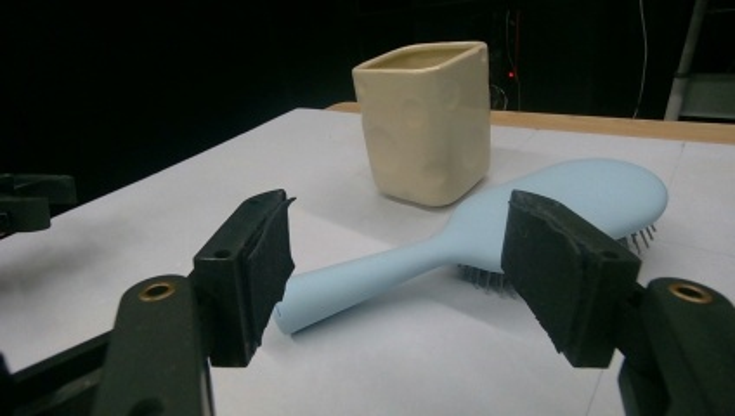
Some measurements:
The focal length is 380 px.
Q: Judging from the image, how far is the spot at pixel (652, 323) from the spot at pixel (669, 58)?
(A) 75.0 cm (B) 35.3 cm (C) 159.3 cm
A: (C)
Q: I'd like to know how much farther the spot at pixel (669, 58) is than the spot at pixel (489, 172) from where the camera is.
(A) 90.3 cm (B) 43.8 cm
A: (A)
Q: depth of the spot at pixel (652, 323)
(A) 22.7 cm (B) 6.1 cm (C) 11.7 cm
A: (B)
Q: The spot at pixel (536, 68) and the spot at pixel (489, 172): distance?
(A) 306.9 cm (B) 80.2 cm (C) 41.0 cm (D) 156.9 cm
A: (D)
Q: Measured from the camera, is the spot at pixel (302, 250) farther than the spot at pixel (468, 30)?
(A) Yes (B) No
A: (B)
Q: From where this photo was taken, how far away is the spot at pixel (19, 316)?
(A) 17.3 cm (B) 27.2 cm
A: (B)
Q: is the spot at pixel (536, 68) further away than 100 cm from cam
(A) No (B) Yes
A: (B)
